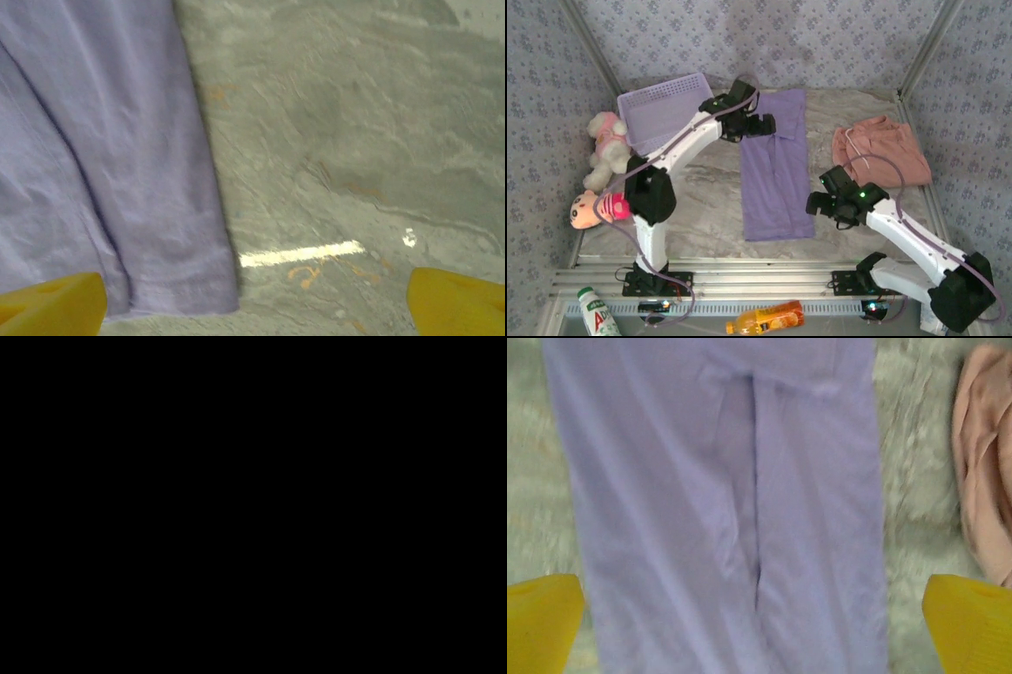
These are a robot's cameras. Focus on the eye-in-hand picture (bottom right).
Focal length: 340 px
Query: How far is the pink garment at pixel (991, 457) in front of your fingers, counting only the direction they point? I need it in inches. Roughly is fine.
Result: 9 in forward.
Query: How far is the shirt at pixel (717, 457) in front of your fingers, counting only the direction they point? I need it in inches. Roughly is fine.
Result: 7 in forward.
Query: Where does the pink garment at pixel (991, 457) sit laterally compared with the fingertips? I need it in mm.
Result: Close to 237 mm right.
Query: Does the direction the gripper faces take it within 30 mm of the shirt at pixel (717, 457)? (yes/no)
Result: no
